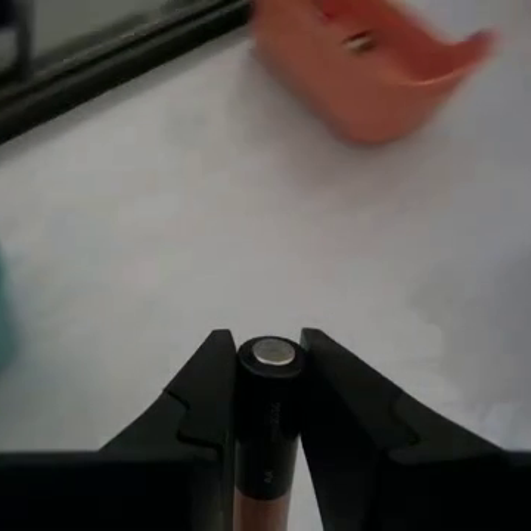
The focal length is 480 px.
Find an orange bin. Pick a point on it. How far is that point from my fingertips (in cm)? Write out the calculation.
Where the fingertips would meet: at (264, 353), depth ≈ 11.0 cm
Orange bin: at (362, 65), depth ≈ 26.9 cm
Forward = object depth - fingertip depth = 26.9 - 11.0 = 15.9 cm
Right of the fingertips ≈ 7.0 cm
Down from the fingertips ≈ -13.5 cm
Straight-line distance = √(forward² + right² + down²) = √(15.9² + 7.0² + (-13.5)²) = 22.0 cm
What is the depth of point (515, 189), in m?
0.320
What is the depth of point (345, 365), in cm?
8.5
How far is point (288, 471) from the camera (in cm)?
9.6
